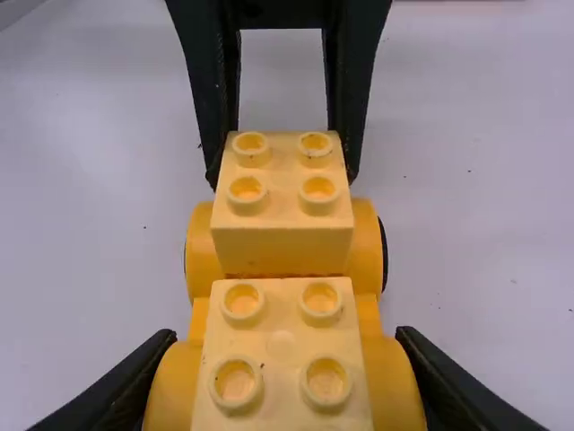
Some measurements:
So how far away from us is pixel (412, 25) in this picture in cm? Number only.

29.1

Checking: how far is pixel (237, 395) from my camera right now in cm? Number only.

6.3

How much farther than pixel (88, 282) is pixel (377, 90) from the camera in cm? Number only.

9.0

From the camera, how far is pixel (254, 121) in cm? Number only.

19.8

